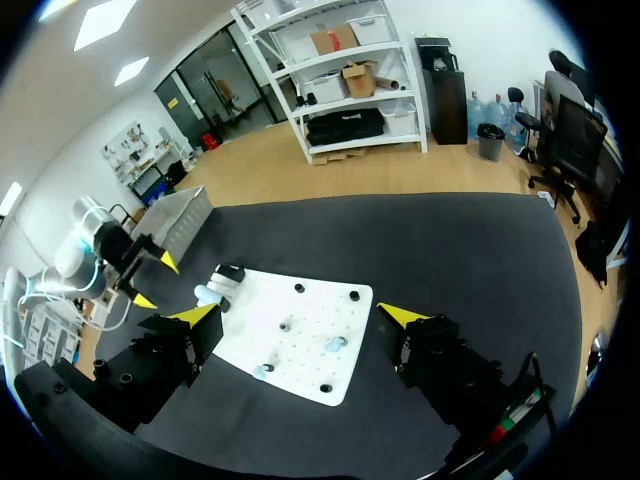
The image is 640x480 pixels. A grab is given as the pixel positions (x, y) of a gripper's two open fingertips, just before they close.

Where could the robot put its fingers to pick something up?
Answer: [[230, 288], [239, 263]]

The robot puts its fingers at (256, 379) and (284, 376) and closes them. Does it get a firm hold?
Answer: Yes

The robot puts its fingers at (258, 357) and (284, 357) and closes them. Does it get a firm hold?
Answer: No

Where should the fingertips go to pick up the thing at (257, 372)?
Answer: [[253, 379], [286, 370]]

